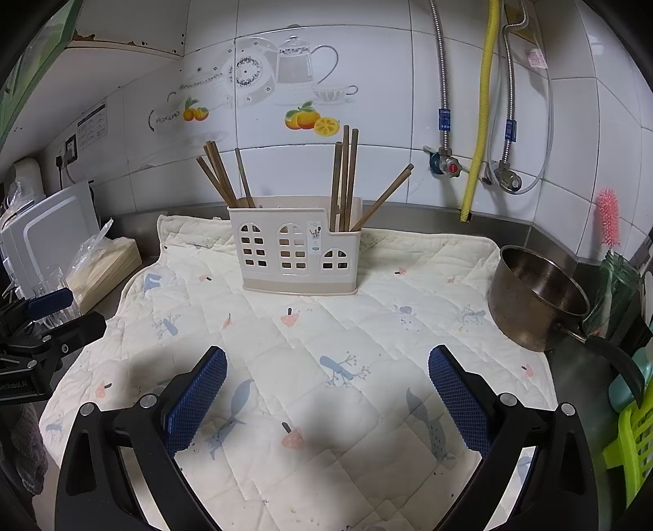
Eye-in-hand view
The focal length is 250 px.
Does point <249, 236> sit beyond the 0.18 meters mark from the camera?
=> yep
What's the range from the camera to the quilted mat seen at <327, 347>?
=> roughly 0.306 meters
Which is farther from the spot the photo was taken from, the cream utensil holder seen at <296, 251> or the steel pot seen at <535, 302>?
=> the cream utensil holder
Range to point <262, 204>?
=> roughly 0.386 meters
Say the depth of point <451, 262>.
=> roughly 0.449 meters
between point <181, 125> and point <240, 401> which is further from camera
=> point <181, 125>
what depth is point <497, 146> at
=> roughly 0.347 meters
